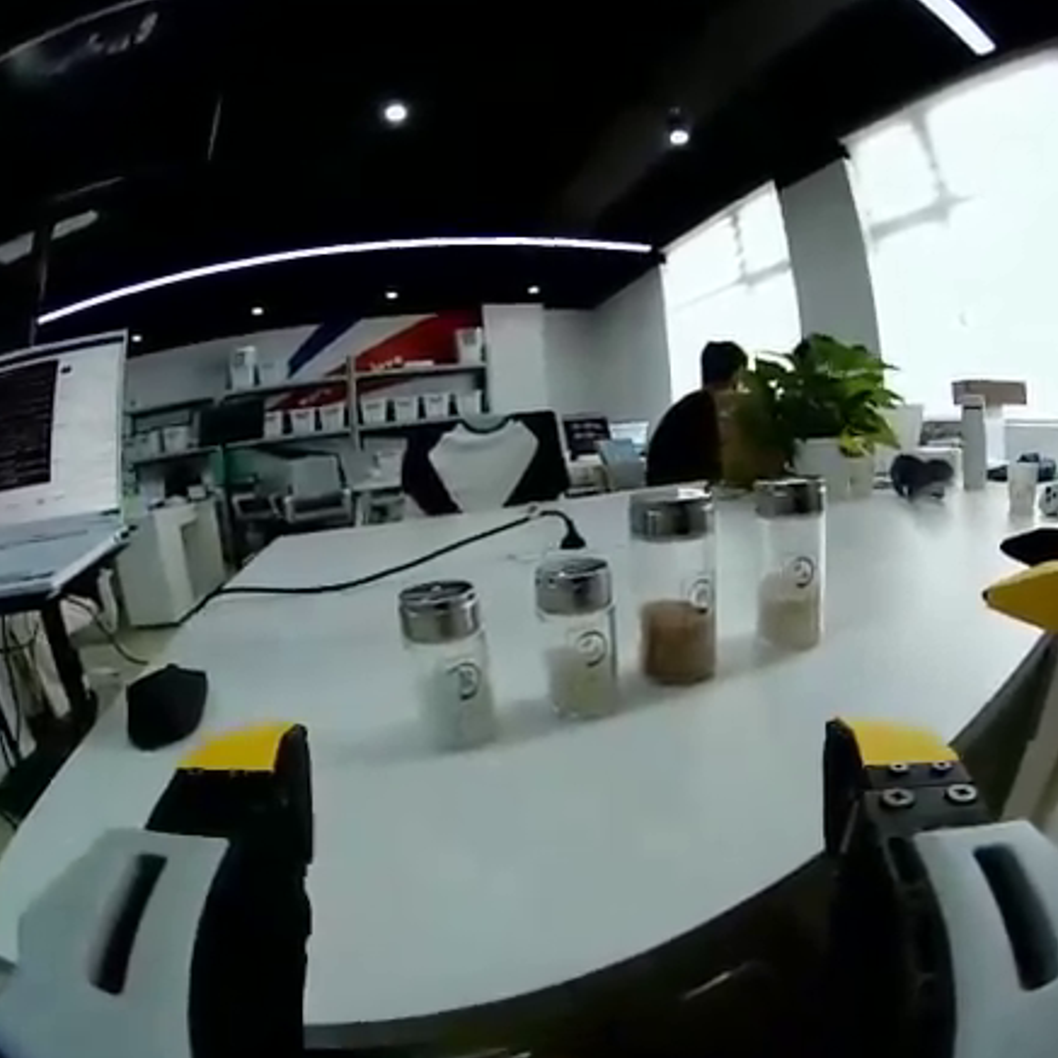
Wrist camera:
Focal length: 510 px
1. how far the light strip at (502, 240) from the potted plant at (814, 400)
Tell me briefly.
About 341.2 centimetres apart.
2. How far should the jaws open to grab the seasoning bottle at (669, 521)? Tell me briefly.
Looks like 5.1 centimetres.
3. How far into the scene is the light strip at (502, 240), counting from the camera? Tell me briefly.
Its depth is about 364.7 centimetres.
